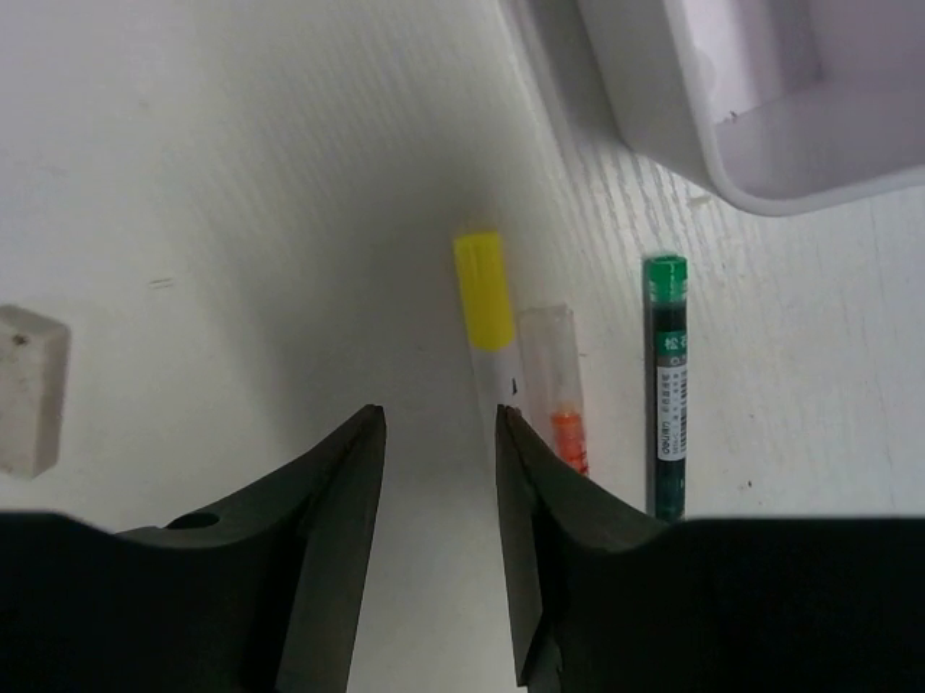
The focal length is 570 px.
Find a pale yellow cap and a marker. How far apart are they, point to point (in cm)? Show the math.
Pale yellow cap: pixel (480, 256), depth ≈ 14.9 cm
Marker: pixel (493, 347), depth ≈ 16.3 cm
Difference across the image ≈ 2.4 cm
Depth difference = 16.3 − 14.9 = 1.4 cm
Straight-line distance = √(difference across the image² + depth difference²) = √(2.4² + 1.4²) = 2.8 cm
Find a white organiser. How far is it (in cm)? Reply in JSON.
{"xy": [807, 126], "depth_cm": 10.1}
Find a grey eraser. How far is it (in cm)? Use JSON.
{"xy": [33, 340], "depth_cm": 16.4}
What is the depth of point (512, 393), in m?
0.169
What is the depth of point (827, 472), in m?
0.172
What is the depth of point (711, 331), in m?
0.158
